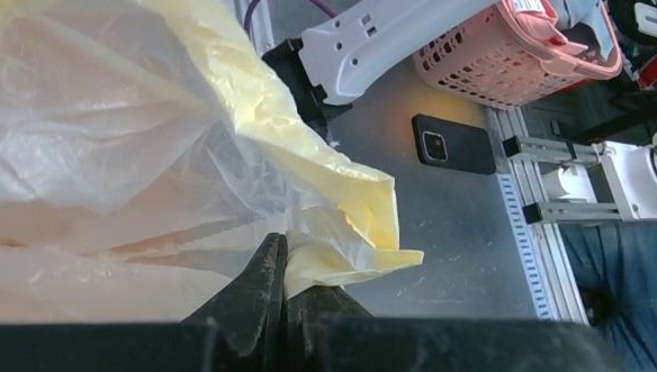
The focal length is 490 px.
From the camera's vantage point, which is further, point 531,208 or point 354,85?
point 531,208

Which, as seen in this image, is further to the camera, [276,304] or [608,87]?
[608,87]

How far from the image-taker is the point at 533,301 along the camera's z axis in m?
0.737

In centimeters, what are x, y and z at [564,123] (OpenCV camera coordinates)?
(133.9, -36.0, 286.5)

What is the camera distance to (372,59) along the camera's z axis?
0.388 meters

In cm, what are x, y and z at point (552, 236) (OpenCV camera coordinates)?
(36.6, 8.3, 82.3)

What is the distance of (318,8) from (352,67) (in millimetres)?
331

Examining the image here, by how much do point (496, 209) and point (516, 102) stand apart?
0.631ft

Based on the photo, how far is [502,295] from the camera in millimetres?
700

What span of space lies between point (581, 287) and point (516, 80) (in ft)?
1.880

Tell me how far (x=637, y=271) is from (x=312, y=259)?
3.721 feet

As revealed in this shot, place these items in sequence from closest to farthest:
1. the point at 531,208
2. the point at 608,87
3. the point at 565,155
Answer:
the point at 531,208
the point at 565,155
the point at 608,87

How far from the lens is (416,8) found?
0.361 m

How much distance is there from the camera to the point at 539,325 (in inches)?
1.38

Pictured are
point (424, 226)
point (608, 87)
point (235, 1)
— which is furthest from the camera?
point (608, 87)

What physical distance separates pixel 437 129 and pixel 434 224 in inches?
5.85

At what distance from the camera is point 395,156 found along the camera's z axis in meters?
0.665

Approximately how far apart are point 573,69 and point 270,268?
0.711 metres

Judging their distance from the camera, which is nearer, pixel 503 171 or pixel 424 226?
pixel 424 226

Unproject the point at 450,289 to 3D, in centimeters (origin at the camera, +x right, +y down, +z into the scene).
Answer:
(15.7, 13.4, 64.4)

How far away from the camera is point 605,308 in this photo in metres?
1.083

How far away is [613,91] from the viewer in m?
3.391

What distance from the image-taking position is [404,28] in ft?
1.212
